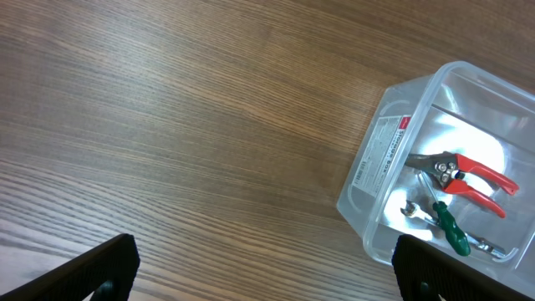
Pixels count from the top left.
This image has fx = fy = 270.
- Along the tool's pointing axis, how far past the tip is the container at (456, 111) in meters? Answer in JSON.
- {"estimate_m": 0.253}
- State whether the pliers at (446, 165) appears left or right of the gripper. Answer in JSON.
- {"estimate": "right"}
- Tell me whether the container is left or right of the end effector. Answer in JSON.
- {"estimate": "right"}
